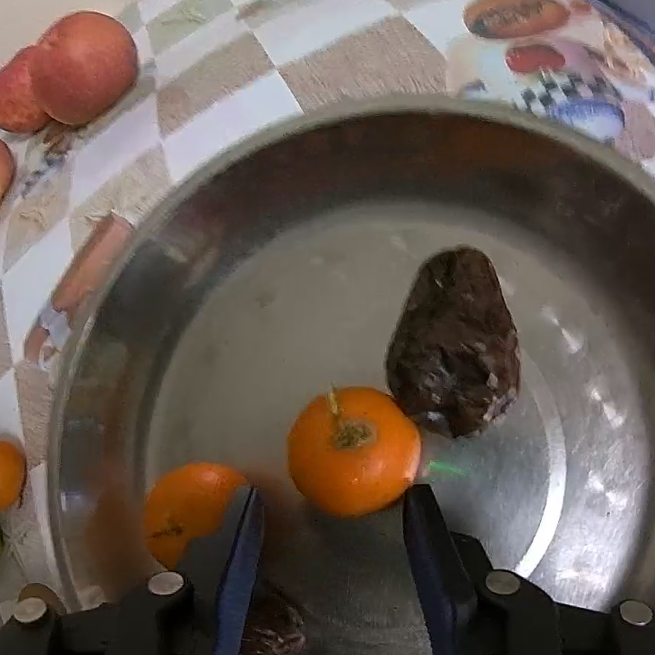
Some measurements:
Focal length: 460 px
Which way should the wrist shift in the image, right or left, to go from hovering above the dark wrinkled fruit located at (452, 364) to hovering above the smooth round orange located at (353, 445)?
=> left
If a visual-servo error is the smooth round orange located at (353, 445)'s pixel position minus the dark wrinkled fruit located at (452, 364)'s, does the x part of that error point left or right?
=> left
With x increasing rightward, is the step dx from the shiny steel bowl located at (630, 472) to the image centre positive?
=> no
